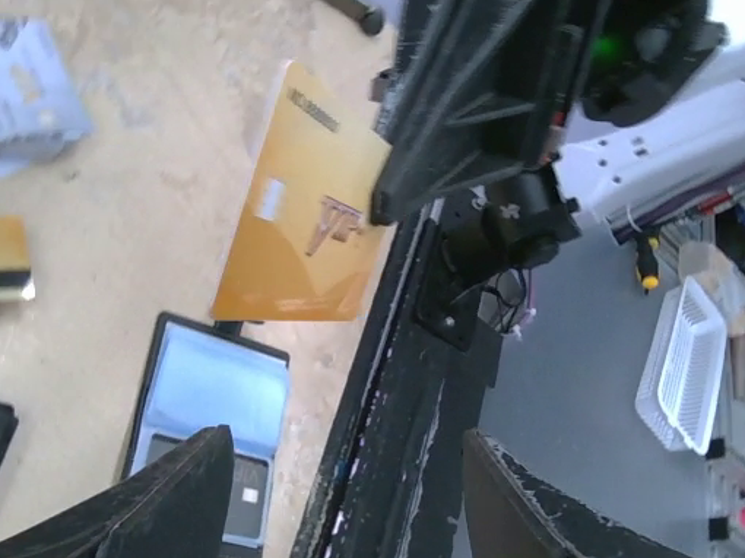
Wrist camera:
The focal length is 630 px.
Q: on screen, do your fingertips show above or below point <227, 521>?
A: In the frame, the fingertips are above point <227, 521>.
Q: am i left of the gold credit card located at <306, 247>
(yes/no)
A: no
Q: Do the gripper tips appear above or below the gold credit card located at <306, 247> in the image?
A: The gripper tips appear below the gold credit card located at <306, 247> in the image.
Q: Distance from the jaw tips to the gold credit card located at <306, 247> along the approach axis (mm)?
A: Looks like 46 mm.
